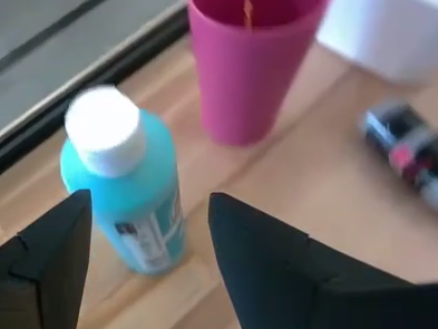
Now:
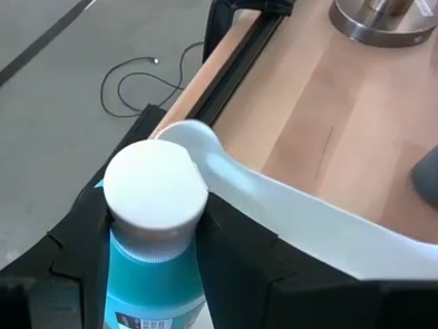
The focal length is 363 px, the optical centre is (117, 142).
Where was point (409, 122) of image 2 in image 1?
out of view
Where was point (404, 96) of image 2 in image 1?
out of view
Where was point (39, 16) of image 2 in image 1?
out of view
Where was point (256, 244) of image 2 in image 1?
on the gripper
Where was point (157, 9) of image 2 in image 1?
out of view
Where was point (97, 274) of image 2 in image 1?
on the gripper
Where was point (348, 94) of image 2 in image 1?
out of view
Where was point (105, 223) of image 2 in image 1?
on the gripper
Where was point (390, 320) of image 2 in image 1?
on the gripper
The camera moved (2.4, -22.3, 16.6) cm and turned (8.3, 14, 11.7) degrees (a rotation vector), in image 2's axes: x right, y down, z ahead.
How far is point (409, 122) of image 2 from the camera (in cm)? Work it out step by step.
Same point in image 1: out of view, so can't triangulate
Estimated depth ≈ 30.4 cm
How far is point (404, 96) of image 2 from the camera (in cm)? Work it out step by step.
Same point in image 1: out of view, so can't triangulate
Estimated depth ≈ 32.0 cm
